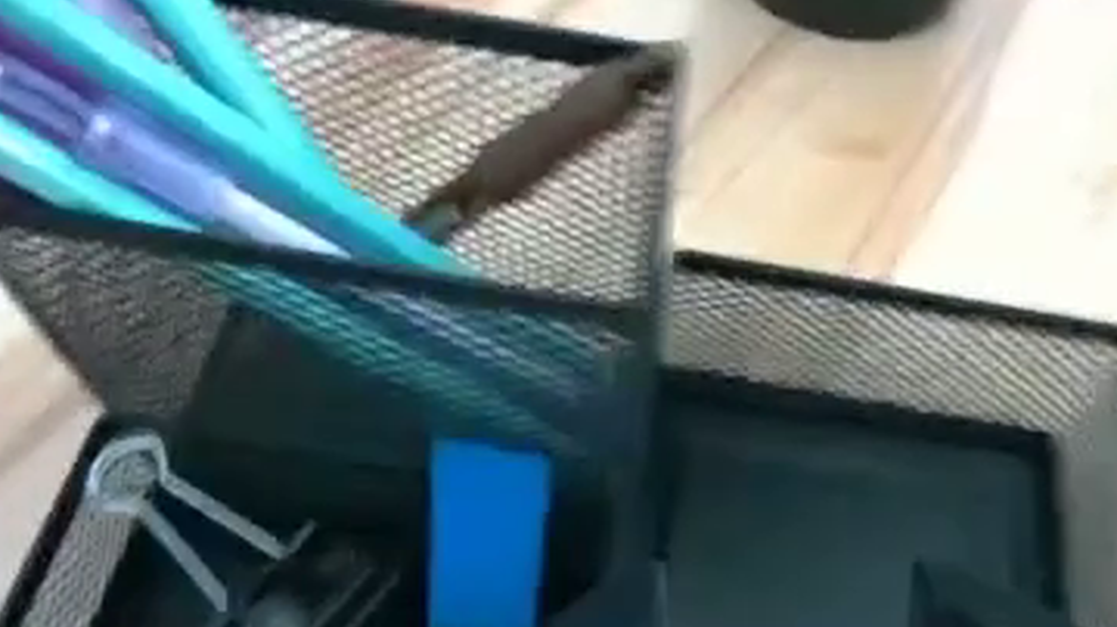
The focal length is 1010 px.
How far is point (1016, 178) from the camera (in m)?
0.300
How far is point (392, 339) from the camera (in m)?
0.151
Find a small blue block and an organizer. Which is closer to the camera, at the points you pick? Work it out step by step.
Small blue block: at (488, 482), depth: about 18.0 cm
Organizer: at (901, 426), depth: about 24.3 cm
Comparison: 18.0 < 24.3
Closer to the camera: small blue block
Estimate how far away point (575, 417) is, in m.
0.167
